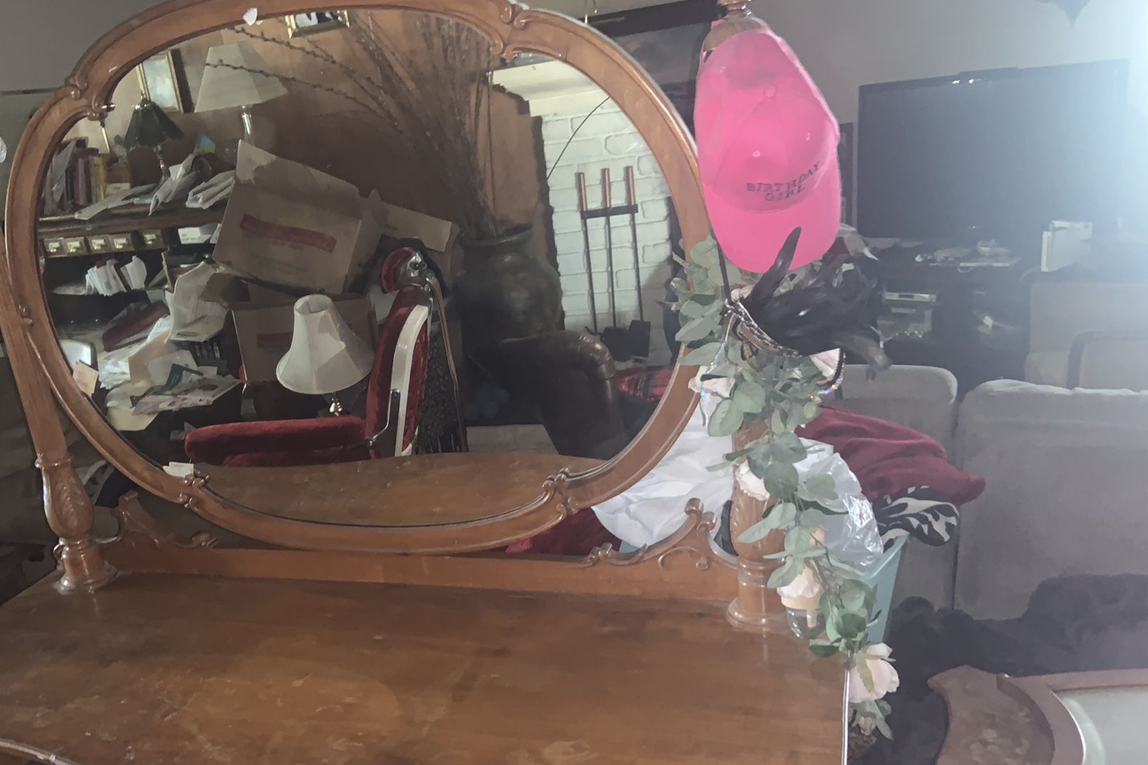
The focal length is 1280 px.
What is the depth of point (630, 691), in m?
1.463
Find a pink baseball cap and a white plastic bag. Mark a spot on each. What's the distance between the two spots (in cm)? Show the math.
Pink baseball cap: pixel (767, 151), depth ≈ 130.2 cm
White plastic bag: pixel (718, 488), depth ≈ 157.8 cm
Difference across the image ≈ 34.3 cm
Depth difference = 157.8 - 130.2 = 27.6 cm
Total distance = √(difference across the image² + depth difference²) = √(34.3² + 27.6²) = 44.0 cm
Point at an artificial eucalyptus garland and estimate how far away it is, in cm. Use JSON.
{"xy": [775, 461], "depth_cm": 138.8}
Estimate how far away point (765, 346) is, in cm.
136.6
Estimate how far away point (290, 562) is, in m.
1.811
